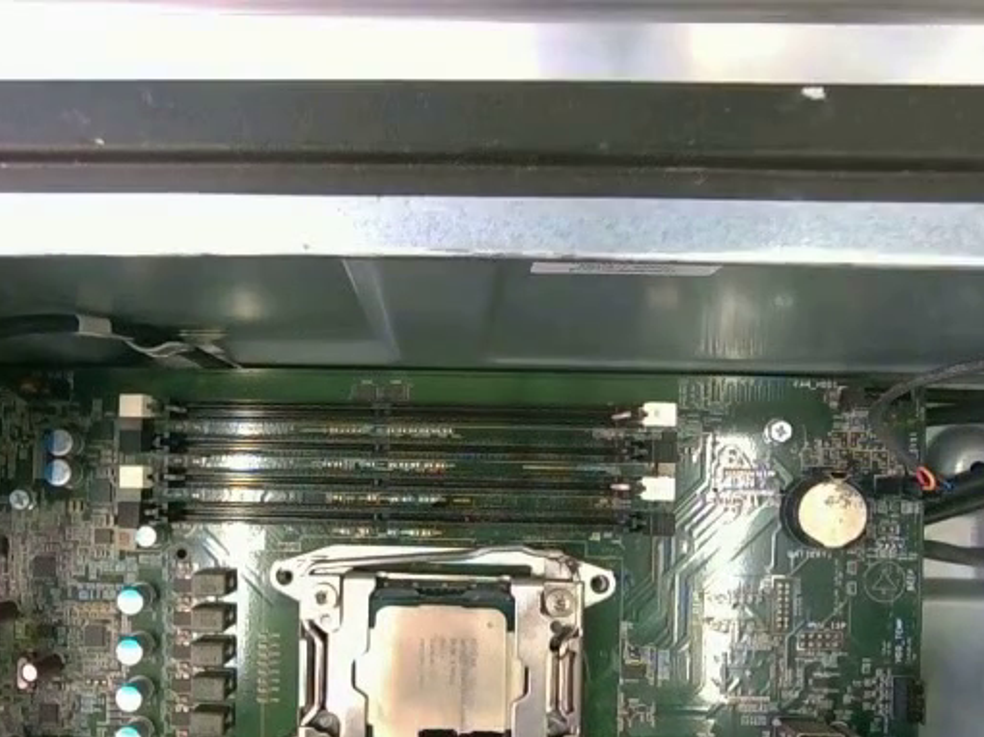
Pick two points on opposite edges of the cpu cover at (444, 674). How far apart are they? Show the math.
Physical size ~ 8.2 cm
Opposite edges: (299, 672), (580, 676)
Size in the image = sqrt((580 - 299)**2 + (676 - 672)**2) = 281 px
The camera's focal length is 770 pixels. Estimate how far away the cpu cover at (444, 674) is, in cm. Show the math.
Distance from the camera = focal length * physical size / size in the image = 770 * 8.2 / 281 = 22.5 cm
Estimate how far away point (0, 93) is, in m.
0.082
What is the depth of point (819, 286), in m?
0.127
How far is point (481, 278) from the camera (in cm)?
13.3
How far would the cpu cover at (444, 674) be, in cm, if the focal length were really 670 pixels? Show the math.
Distance from the camera = focal length * physical size / size in the image = 670 * 8.2 / 281 = 19.6 cm
